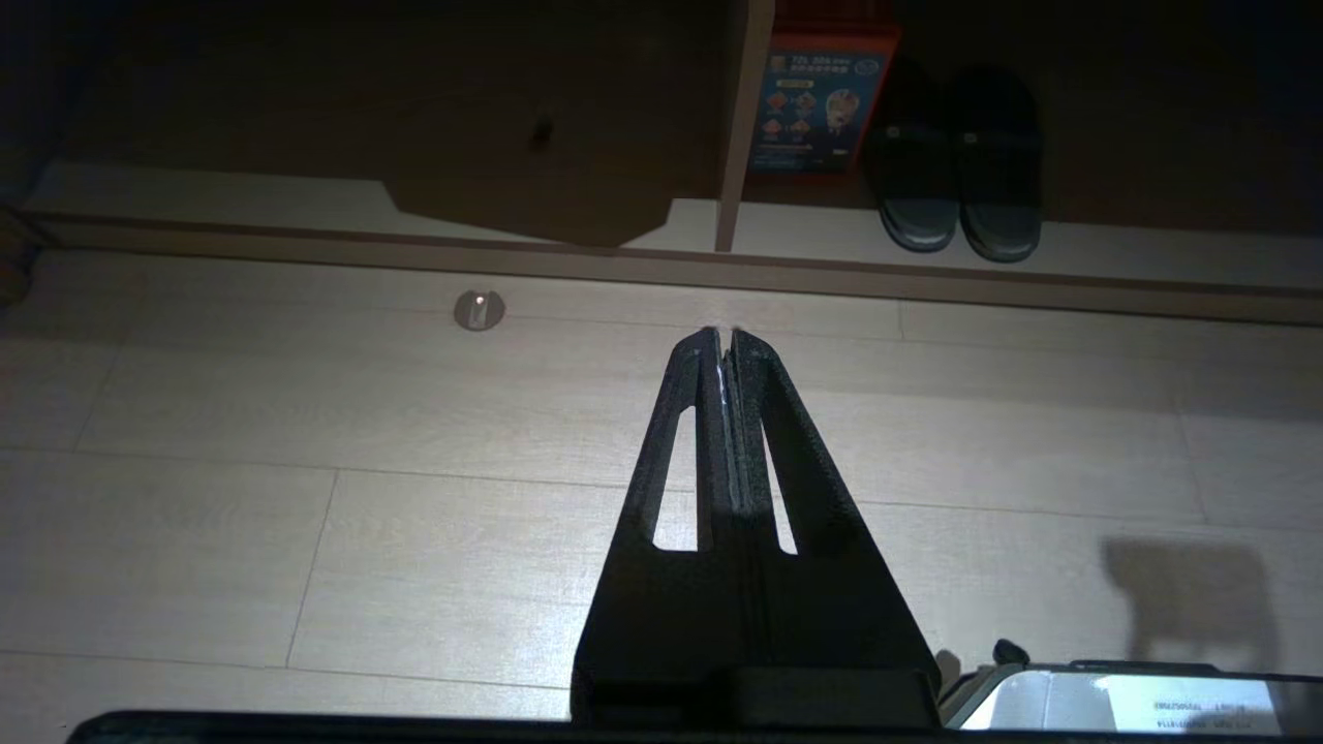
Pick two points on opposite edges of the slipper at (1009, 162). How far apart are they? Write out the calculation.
True size: about 10.3 cm
Edges: (955, 170), (1041, 158)
Size in pixels = sqrt((1041 - 955)^2 + (170 - 158)^2) = 87 px
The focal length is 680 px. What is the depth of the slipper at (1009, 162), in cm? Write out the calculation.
Depth = focal length * true size / size in pixels = 680 * 10.3 / 87 = 80.5 cm
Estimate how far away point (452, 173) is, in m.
0.782
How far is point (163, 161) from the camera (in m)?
0.781
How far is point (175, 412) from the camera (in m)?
0.737
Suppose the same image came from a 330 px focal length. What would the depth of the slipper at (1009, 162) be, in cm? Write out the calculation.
Depth = focal length * true size / size in pixels = 330 * 10.3 / 87 = 39.1 cm
